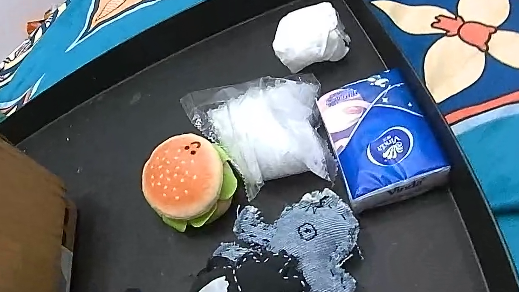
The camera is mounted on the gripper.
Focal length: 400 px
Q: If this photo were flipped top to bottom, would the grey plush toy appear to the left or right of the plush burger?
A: right
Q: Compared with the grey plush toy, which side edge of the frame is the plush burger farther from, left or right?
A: right
